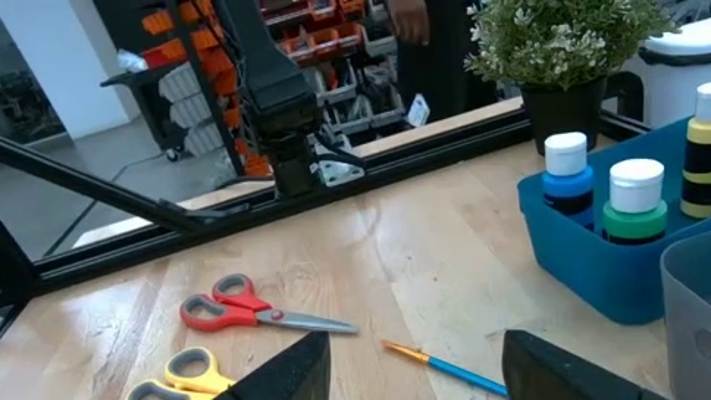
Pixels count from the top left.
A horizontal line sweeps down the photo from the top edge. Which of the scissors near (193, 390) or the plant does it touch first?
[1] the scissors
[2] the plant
2
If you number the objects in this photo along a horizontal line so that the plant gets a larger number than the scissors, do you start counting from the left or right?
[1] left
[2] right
1
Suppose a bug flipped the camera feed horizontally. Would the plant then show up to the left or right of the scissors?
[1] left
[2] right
1
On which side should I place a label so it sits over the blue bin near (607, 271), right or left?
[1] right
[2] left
1
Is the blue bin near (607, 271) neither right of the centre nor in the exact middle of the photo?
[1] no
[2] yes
1
